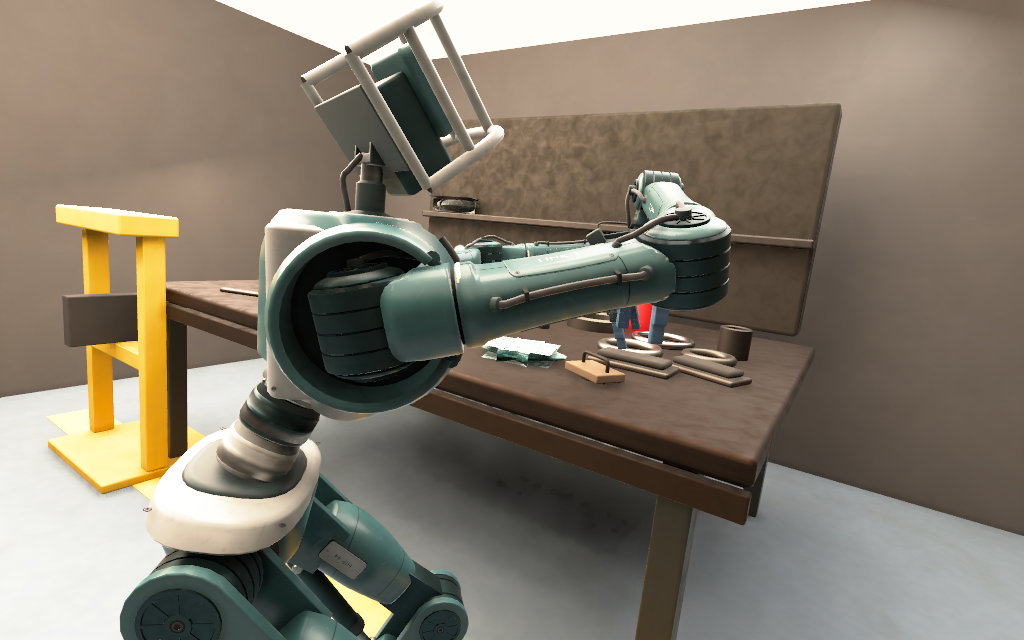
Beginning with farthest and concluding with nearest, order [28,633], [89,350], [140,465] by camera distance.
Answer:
[89,350] > [140,465] > [28,633]

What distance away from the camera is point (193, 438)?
240.8 centimetres

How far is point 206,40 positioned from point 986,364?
15.291 ft

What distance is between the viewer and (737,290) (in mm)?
2350

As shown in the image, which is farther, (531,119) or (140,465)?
(531,119)

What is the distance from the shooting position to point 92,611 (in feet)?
4.613

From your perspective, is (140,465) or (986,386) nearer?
(140,465)

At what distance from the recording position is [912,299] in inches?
98.16

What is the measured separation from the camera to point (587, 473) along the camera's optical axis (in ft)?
8.333

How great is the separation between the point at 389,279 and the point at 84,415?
119.86 inches

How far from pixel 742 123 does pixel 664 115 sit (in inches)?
14.21

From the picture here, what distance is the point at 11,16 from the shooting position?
2.544m

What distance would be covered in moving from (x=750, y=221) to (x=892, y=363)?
1.087 meters

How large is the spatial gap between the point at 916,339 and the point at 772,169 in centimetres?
115.0

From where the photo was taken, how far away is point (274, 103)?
3.703 meters

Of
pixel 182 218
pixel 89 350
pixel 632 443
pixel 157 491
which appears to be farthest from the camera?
pixel 182 218

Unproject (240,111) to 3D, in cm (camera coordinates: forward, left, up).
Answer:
(351.9, 185.5, 142.5)

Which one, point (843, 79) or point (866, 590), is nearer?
point (866, 590)

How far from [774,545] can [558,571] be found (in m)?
0.940

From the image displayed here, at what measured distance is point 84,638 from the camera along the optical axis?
131.8 centimetres

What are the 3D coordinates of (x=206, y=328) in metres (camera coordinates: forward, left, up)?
(1.863, 1.105, -0.031)

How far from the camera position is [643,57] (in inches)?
122.45

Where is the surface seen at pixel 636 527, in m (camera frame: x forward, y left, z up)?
(2.096, -0.507, -0.844)
